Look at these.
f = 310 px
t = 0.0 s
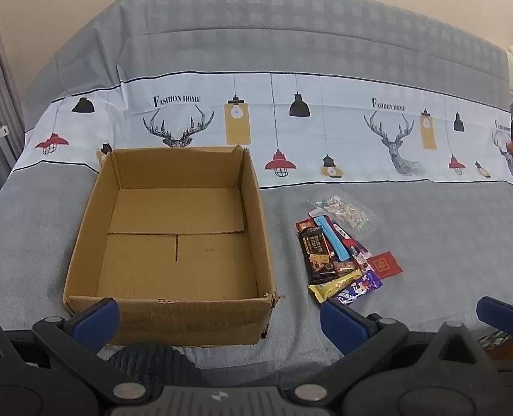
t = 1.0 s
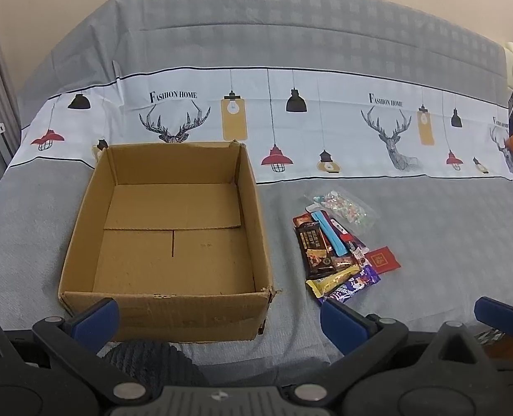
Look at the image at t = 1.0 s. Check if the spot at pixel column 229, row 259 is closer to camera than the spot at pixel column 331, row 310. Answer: no
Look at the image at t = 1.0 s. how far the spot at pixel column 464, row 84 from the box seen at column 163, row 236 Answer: approx. 111.8 centimetres
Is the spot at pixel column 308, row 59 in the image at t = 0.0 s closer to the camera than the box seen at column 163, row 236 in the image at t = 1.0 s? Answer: no
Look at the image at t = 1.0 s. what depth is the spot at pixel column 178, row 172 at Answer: approx. 63.5 centimetres
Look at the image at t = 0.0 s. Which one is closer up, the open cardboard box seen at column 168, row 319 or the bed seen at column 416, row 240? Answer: the open cardboard box
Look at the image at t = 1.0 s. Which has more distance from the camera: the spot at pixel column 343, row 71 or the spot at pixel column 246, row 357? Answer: the spot at pixel column 343, row 71
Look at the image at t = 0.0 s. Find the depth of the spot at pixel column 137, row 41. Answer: approx. 67.6 centimetres
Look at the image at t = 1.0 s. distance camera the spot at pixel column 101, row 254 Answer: approx. 50.2 centimetres
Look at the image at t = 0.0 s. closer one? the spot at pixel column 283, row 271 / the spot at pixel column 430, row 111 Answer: the spot at pixel column 283, row 271
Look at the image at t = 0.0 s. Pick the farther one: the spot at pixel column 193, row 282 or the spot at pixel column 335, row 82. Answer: the spot at pixel column 335, row 82
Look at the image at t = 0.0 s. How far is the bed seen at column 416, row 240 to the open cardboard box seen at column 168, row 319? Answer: approx. 56.0 centimetres
